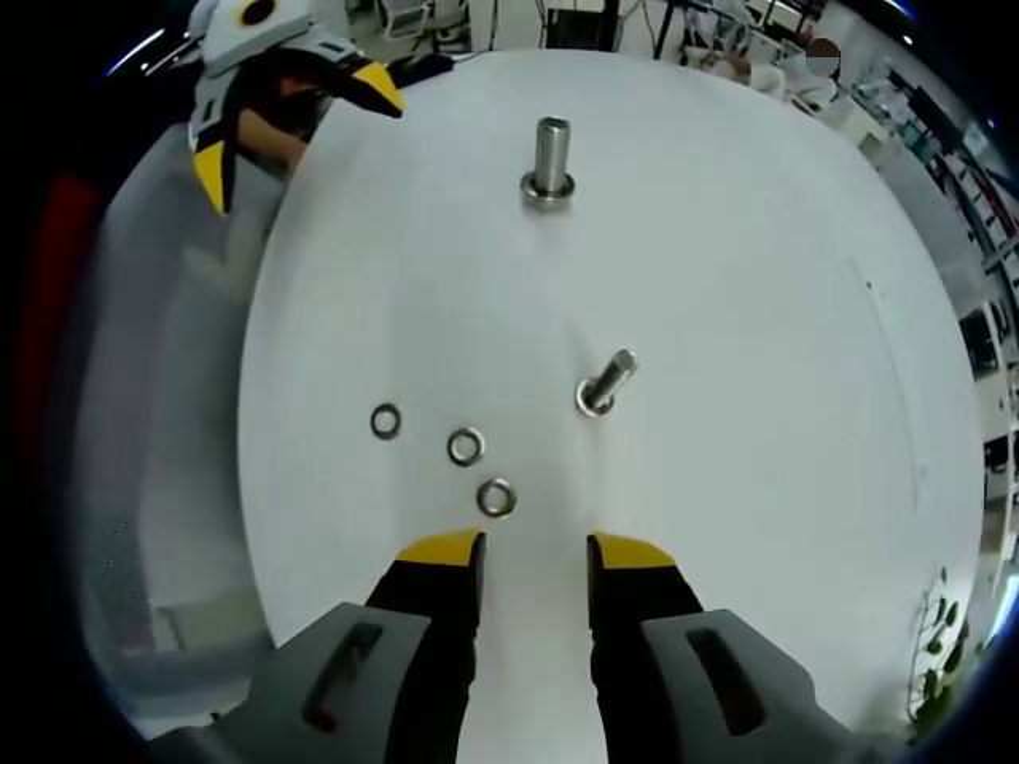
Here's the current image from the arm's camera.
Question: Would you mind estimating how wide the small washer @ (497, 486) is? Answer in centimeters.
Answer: I'd estimate 2.0 centimeters.

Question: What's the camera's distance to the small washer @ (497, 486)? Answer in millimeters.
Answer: Its depth is about 160 millimeters.

